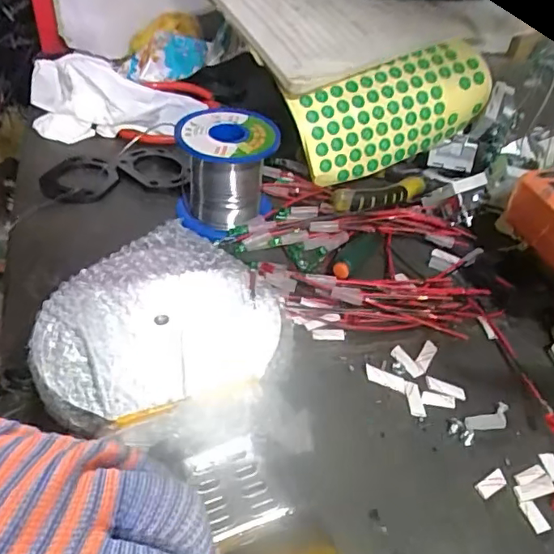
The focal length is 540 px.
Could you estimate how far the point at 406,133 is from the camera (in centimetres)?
40.8

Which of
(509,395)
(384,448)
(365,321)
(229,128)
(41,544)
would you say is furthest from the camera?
(229,128)

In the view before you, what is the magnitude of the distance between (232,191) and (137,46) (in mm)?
278

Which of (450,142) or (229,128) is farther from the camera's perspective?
(450,142)

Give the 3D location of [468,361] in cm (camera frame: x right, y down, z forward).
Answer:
(10.6, 4.7, 29.8)

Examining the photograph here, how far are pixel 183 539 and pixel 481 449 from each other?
0.562 ft

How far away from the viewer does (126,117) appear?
44.2 cm

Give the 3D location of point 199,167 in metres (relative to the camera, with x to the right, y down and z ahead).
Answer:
(-0.048, -0.068, 0.332)

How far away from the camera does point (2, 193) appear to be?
1.451m

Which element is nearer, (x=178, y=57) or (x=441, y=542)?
(x=441, y=542)

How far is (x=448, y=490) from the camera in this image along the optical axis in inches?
9.53

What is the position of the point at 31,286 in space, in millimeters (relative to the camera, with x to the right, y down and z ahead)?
(-142, 5, 313)

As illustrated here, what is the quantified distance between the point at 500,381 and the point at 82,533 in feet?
0.749

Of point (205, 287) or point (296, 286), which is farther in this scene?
point (296, 286)

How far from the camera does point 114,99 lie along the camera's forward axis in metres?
0.442

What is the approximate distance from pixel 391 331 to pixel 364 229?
0.277 feet

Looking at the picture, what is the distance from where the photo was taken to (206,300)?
0.904ft

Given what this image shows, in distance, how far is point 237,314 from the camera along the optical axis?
0.883ft

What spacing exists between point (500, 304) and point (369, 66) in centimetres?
19.9

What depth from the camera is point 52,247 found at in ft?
1.114

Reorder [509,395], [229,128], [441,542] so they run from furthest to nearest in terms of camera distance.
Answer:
[229,128] > [509,395] > [441,542]

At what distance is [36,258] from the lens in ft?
1.085

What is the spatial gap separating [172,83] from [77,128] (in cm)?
12.2
